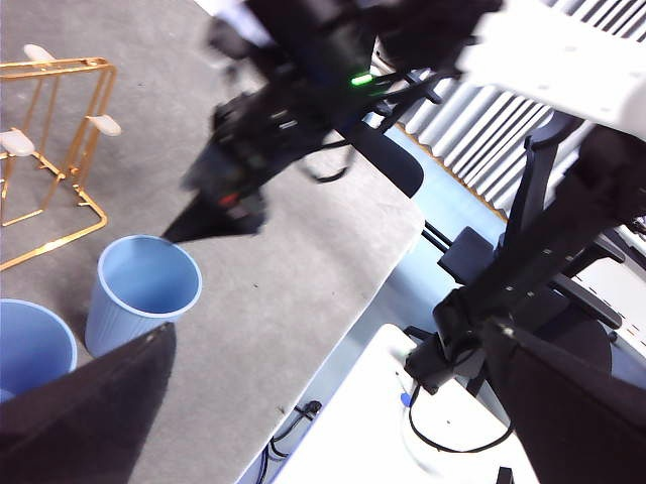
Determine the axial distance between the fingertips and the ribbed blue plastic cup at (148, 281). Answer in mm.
275 millimeters.
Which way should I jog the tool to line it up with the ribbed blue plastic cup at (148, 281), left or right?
Left.
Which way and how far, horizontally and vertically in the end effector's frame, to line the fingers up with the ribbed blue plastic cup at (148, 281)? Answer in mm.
Left: 170 millimeters; down: 113 millimeters.
